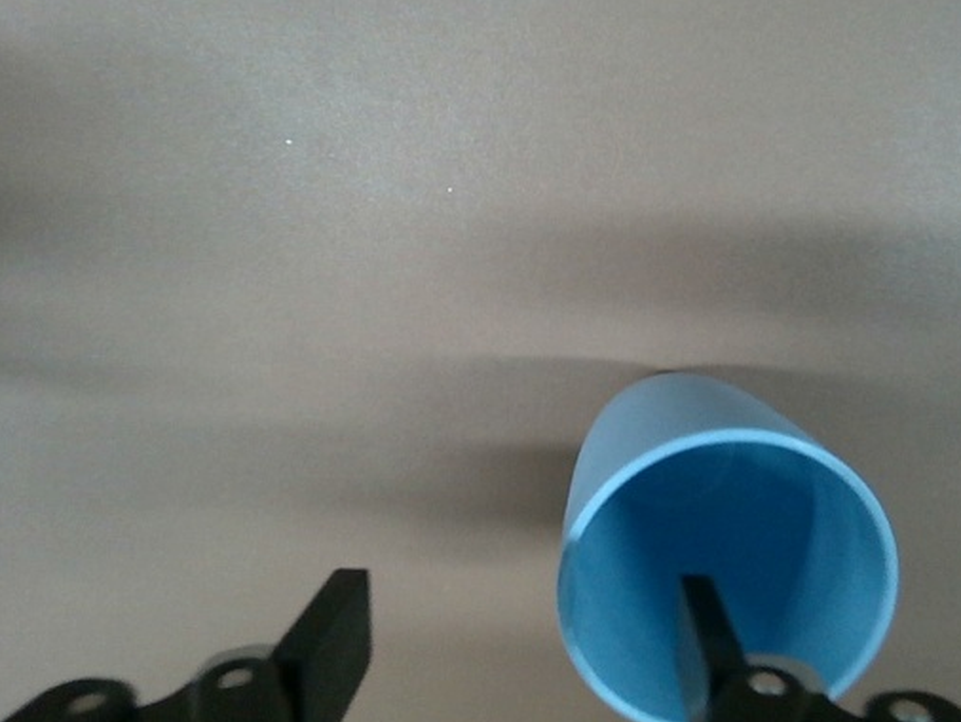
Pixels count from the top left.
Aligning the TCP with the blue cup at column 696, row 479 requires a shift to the right.
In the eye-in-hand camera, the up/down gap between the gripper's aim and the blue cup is 1.0 cm up.
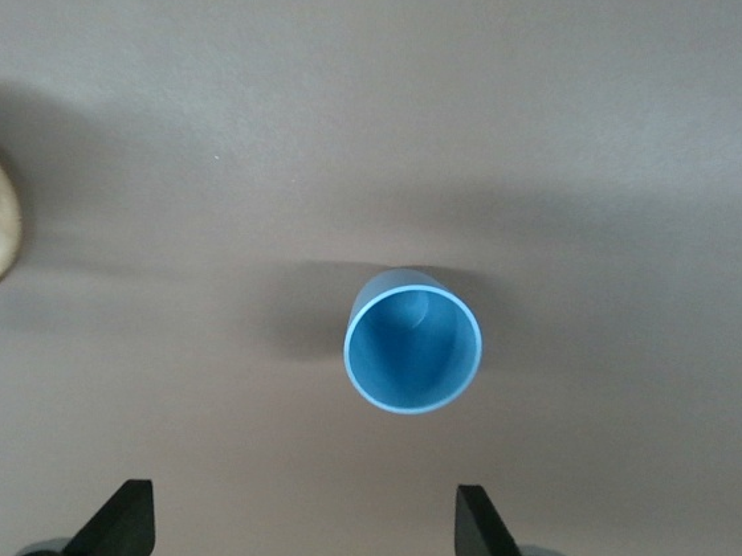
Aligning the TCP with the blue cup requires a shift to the right.
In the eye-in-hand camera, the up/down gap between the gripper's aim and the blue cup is 2.2 cm up.
